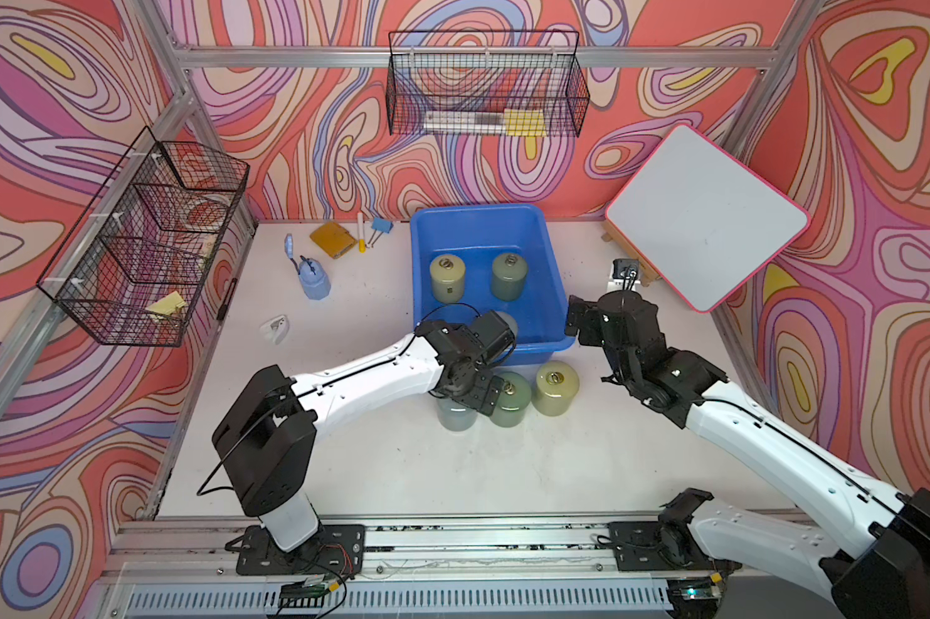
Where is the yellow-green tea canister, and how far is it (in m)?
(557, 381), 0.836 m
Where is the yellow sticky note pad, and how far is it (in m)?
(335, 240), 1.173 m
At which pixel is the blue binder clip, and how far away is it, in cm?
(380, 225), 120.7 cm
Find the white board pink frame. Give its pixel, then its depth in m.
(704, 223), 1.143 m
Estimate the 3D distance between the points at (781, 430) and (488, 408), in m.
0.394
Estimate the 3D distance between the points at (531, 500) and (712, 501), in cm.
29.5
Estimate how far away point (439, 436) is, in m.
0.881
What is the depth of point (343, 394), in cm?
48.2
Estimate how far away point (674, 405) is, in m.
0.542
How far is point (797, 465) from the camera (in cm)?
45.4
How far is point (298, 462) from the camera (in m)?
0.436
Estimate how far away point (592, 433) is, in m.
0.872
